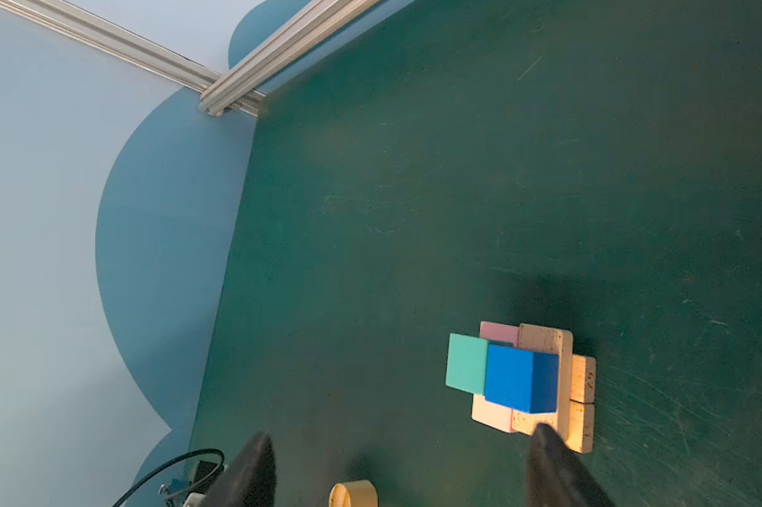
Given the tan cylinder seen at (353, 497) and the teal cube seen at (467, 349), which one is closer to the end-effector's fingertips? the teal cube
How should the gripper move sideways to line up with the pink bar seen at (505, 333): to the left or to the right? right
With the tan cylinder seen at (353, 497) as the reference, is the pink bar seen at (505, 333) down or up on screen? up
